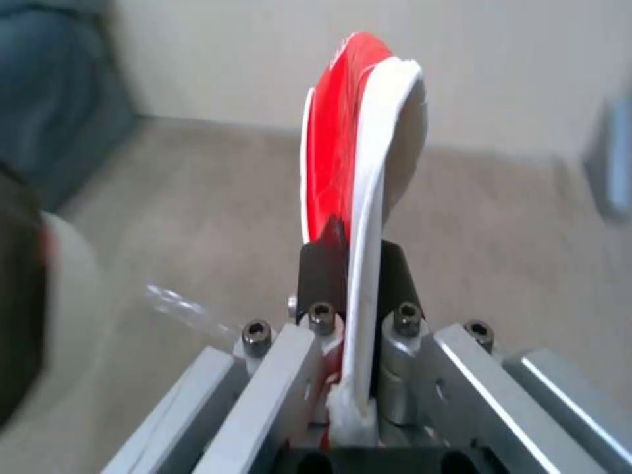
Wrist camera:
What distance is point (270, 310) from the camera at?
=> About 59.4 cm from the camera.
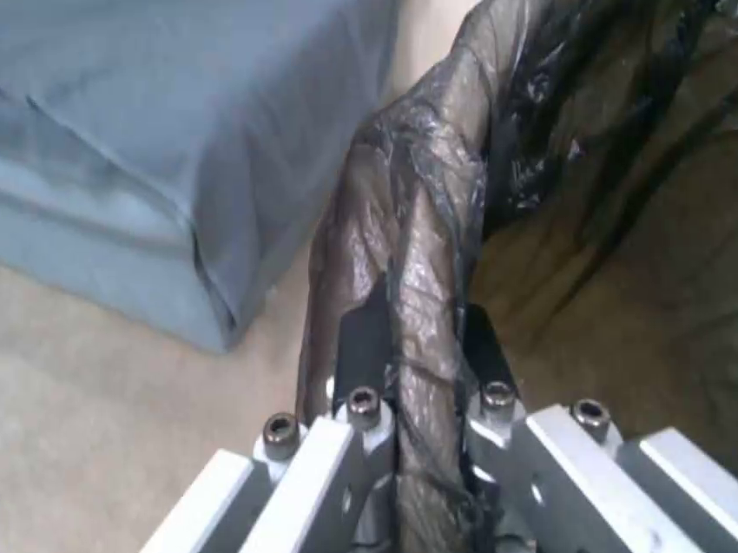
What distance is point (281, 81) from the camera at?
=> About 59.0 cm from the camera.
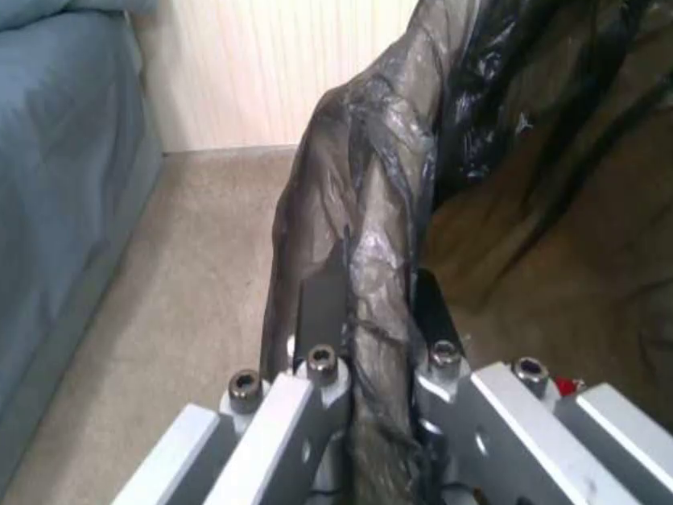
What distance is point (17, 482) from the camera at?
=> About 51.3 cm from the camera.
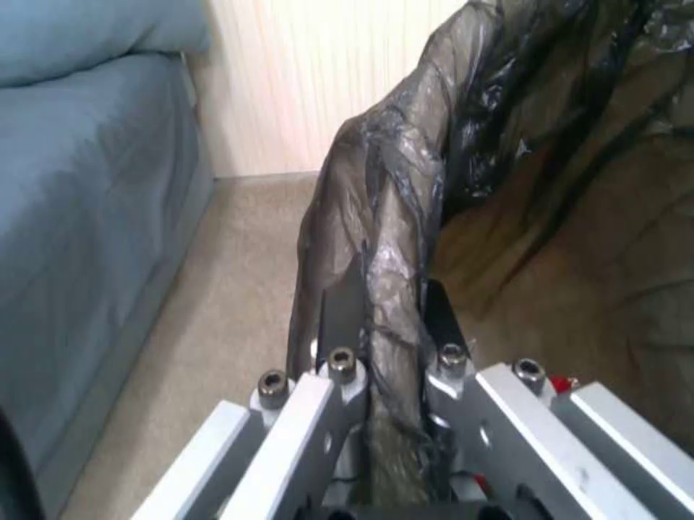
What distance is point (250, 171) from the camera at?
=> About 91.8 cm from the camera.
